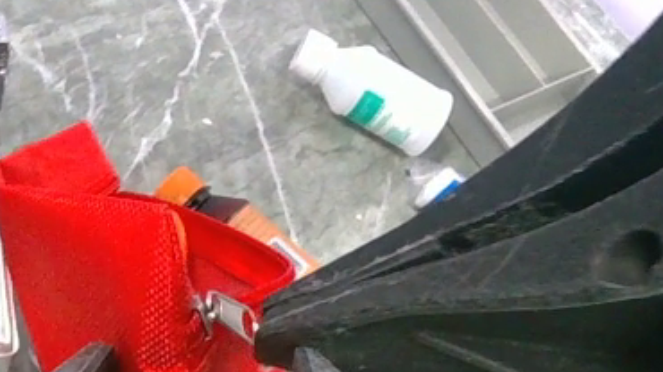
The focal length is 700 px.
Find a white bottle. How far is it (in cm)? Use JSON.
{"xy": [380, 95], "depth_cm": 42.7}
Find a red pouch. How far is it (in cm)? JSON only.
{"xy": [117, 269], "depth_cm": 14.8}
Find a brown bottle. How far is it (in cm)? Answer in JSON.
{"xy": [181, 188], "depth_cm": 35.6}
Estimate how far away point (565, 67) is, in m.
0.534
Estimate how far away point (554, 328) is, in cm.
12.6
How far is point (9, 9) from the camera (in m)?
0.405
